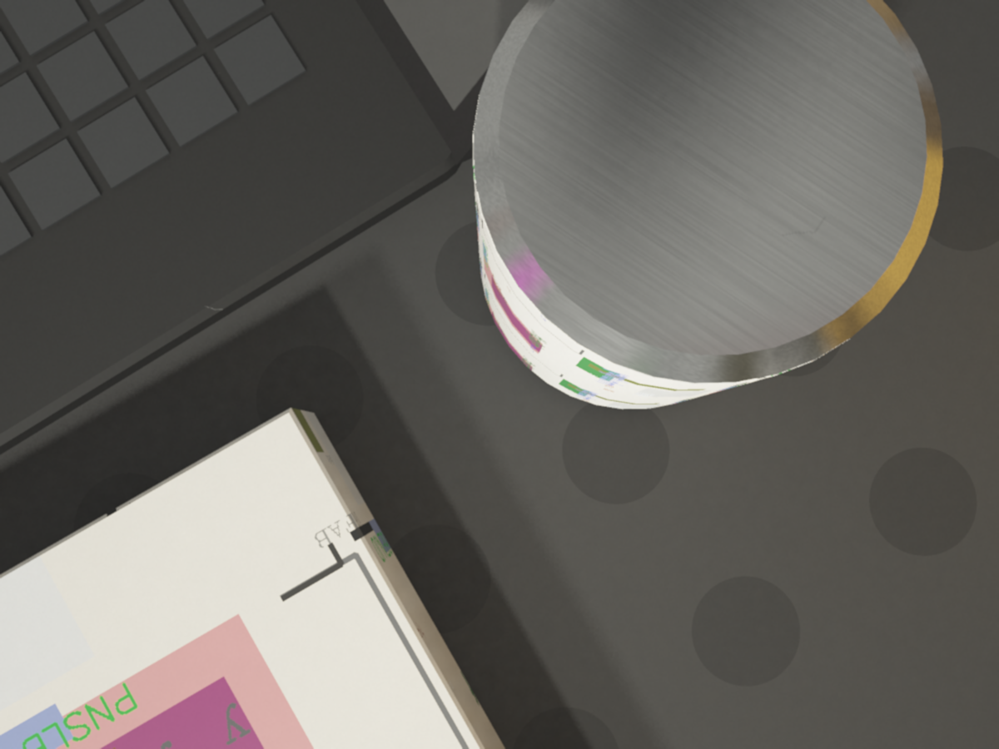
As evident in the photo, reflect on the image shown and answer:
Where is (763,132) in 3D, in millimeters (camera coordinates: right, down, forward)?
(41, -37, 179)

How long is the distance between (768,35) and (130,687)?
0.18 meters

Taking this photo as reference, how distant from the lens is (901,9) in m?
0.29

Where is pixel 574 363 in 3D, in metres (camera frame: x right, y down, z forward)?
(0.014, -0.002, 0.208)

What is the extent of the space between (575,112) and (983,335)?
15.6cm

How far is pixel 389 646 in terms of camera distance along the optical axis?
0.25 metres

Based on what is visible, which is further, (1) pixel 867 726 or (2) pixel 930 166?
(1) pixel 867 726

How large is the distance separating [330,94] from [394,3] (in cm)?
2.7

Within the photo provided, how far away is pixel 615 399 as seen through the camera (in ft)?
0.82

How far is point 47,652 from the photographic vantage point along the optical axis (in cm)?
24.8

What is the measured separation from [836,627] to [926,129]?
14.4 centimetres

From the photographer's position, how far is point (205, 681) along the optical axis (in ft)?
0.81

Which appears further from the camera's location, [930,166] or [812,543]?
[812,543]

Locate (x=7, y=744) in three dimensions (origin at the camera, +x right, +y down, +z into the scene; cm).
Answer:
(-10.4, 7.9, 24.6)

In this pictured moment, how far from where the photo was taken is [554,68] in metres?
0.18

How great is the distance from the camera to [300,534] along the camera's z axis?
25.0 cm

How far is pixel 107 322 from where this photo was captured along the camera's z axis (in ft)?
0.90

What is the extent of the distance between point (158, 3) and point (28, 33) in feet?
0.10

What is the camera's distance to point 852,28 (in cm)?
18.0

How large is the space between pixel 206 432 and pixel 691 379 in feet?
0.48
